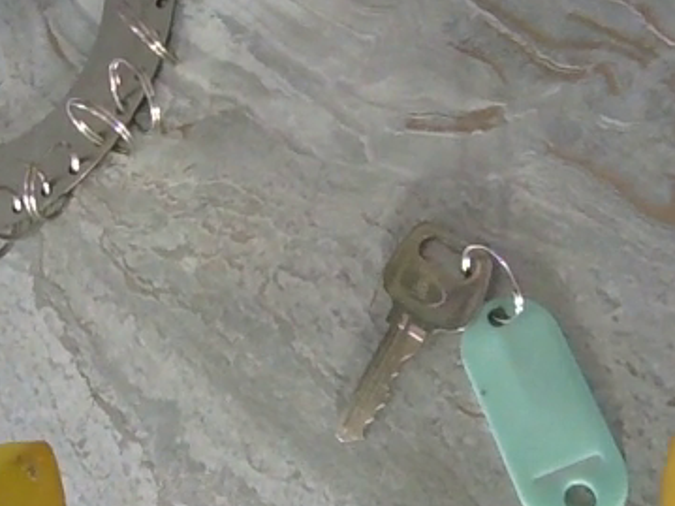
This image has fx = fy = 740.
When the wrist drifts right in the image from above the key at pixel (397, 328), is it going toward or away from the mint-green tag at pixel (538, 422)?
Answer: Toward
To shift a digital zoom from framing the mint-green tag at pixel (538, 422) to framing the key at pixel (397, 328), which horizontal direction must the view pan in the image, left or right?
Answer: Left
